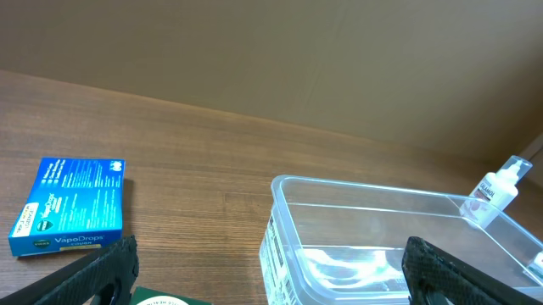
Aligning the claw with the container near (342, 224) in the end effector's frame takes 87 mm to the right and 157 mm down.
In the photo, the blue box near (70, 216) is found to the left of the gripper.
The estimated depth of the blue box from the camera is 248 mm.
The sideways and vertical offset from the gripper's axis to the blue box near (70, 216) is 182 mm to the left and 89 mm down.
